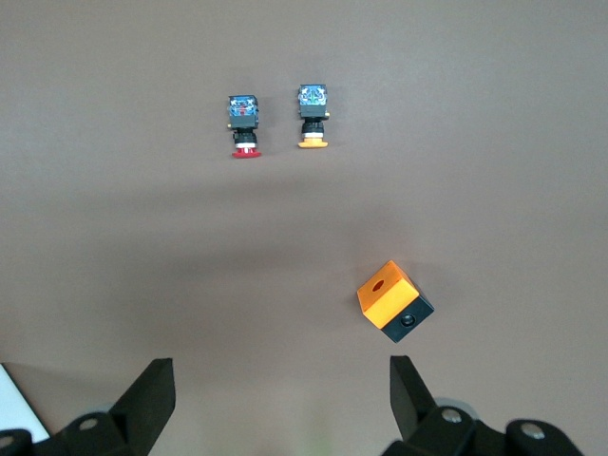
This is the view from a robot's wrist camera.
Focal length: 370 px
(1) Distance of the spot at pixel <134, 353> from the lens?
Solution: 59 centimetres
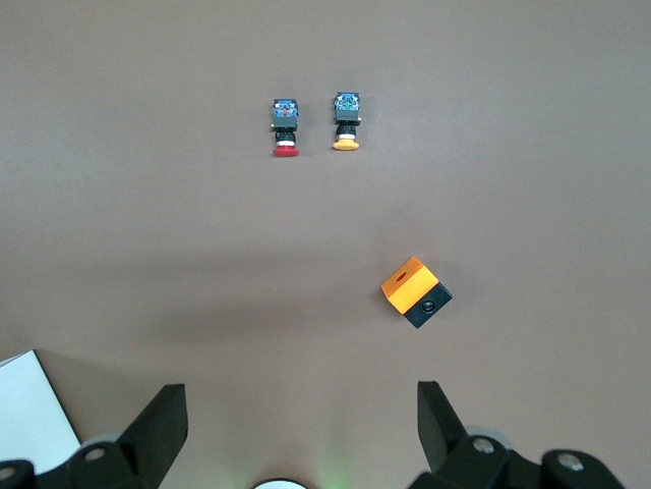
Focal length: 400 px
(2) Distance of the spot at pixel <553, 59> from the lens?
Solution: 58 centimetres
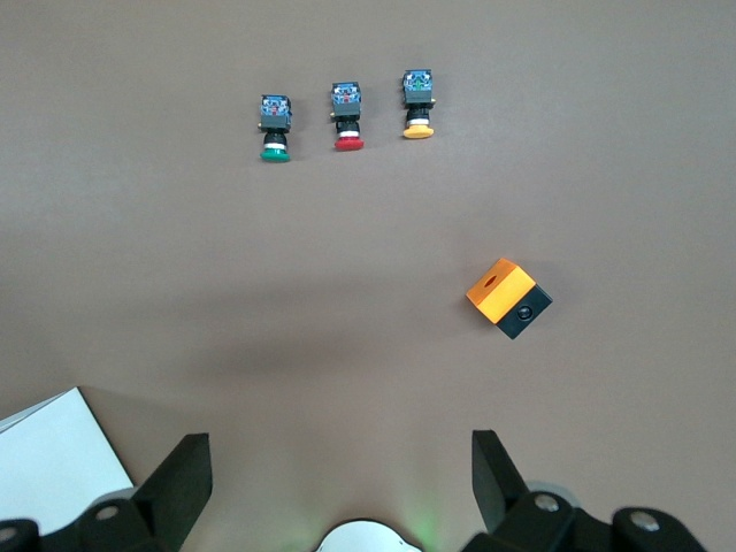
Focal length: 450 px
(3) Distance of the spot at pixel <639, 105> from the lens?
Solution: 57 centimetres
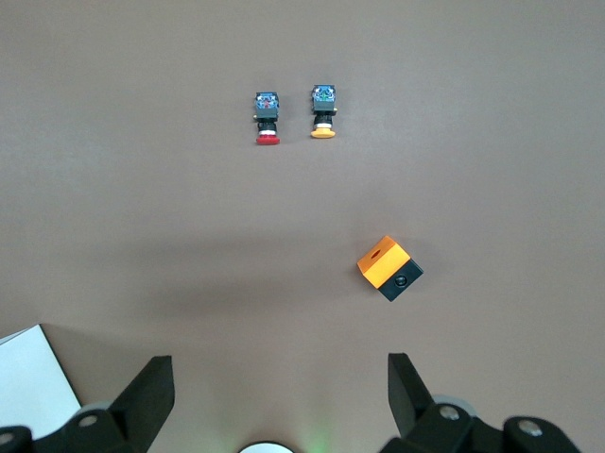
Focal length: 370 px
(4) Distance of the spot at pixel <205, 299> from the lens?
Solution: 66 centimetres
